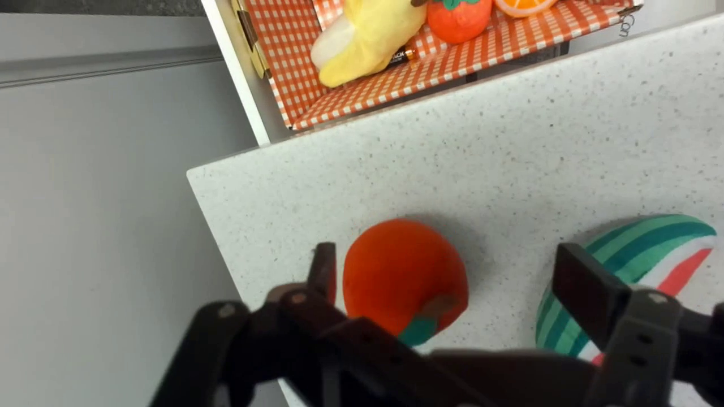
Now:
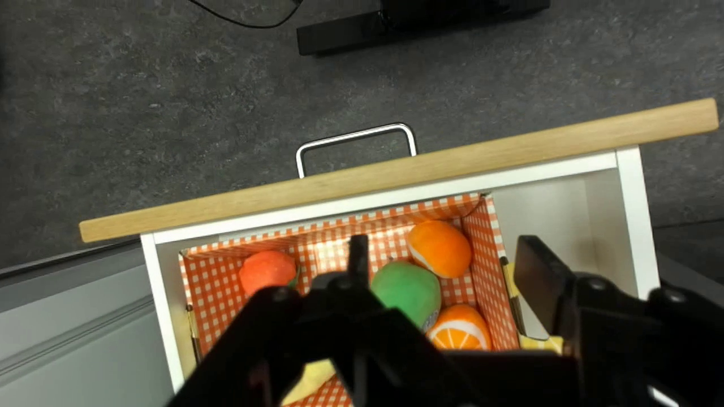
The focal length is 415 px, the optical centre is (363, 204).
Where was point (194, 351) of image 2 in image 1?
[247, 40]
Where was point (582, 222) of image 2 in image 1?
out of view
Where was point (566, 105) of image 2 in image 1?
out of view
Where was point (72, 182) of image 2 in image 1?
hidden
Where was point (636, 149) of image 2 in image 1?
out of view
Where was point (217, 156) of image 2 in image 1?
out of view
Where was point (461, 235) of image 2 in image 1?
out of view
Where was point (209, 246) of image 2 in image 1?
out of view
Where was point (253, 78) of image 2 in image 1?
out of view
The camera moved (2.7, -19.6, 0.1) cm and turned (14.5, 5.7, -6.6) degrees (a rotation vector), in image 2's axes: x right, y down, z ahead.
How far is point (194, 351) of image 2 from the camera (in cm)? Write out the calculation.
Match in image 1: (247, 40)
Lens distortion: small
Without the rotation = (247, 40) rotated by (-14.5, -5.7, 6.6) degrees = (224, 136)
Shift in y = 136 − 351 = -215 px
Pixels from centre = 136 − 204 = -68 px
Depth = (focal length × move down − pixels from centre × move ahead) ÷ shift = (415 × (-19.6) − (-68) × 0.1) ÷ (-215) = (-8134 − (-6.8)) ÷ (-215) = -8127.2 ÷ (-215) = 37.8 cm
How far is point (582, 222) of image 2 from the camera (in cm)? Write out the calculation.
Match in image 1: out of view, so can't triangulate
Estimated depth ≈ 36.3 cm
